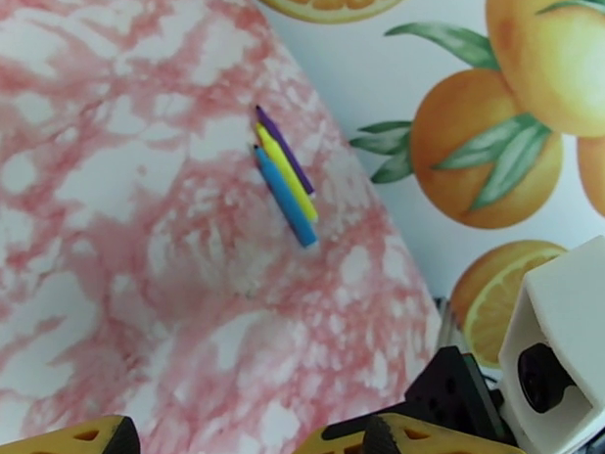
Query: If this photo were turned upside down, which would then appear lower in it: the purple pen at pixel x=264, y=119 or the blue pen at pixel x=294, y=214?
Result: the purple pen
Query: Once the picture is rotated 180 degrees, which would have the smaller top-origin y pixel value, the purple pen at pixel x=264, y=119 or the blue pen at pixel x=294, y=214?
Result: the blue pen
